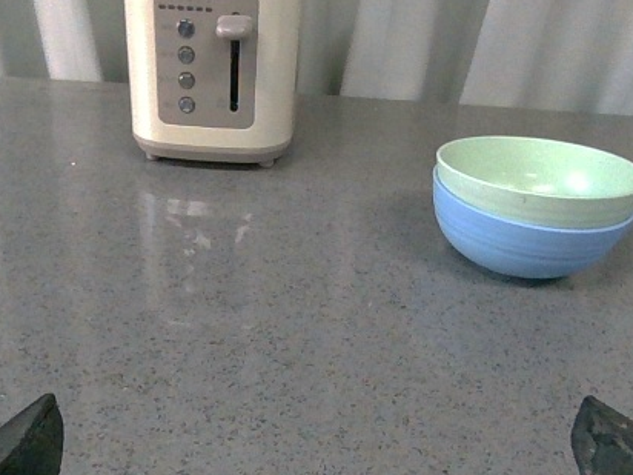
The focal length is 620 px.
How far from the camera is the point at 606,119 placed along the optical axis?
2.701 feet

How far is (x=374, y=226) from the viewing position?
19.28 inches

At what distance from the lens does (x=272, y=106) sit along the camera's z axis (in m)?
0.542

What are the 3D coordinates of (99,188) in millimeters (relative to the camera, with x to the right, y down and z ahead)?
(-187, -42, 515)

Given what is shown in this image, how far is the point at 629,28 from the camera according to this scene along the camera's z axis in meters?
0.808

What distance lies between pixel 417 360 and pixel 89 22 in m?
0.652

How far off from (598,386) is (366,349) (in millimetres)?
126

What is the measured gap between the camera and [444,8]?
0.793 metres

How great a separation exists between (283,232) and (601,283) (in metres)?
0.226

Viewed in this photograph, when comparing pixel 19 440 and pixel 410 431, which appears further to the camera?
pixel 410 431

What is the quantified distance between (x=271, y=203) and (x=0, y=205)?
21.9cm

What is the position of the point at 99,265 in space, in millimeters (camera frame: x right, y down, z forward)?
(-148, 19, 406)

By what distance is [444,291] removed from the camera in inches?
16.26

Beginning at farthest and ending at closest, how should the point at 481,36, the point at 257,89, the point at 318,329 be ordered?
the point at 481,36
the point at 257,89
the point at 318,329

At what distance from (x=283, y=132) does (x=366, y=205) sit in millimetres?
105

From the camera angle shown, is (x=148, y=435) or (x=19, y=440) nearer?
(x=19, y=440)

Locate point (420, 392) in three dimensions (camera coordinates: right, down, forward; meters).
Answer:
(0.054, 0.082, 0.322)

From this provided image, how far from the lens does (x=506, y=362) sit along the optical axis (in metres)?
0.353

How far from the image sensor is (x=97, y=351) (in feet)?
1.067

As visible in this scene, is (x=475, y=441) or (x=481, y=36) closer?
(x=475, y=441)

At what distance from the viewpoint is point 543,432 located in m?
0.306

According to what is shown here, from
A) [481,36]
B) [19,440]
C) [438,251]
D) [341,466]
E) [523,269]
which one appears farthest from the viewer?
[481,36]

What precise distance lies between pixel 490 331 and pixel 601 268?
133 mm
